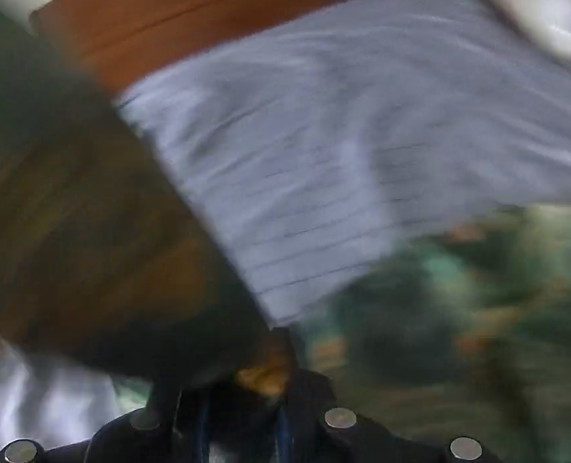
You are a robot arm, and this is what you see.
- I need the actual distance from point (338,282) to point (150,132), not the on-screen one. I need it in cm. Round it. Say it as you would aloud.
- eighty-one centimetres
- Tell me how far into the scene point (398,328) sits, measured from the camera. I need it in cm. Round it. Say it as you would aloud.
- thirty-five centimetres
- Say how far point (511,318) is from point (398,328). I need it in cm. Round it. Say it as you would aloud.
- ten centimetres
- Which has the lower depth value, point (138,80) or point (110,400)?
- point (110,400)
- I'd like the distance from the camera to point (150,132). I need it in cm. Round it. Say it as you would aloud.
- one hundred six centimetres
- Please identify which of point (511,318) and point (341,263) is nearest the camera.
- point (511,318)
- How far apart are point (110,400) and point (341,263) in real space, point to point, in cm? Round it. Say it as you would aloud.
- thirty centimetres
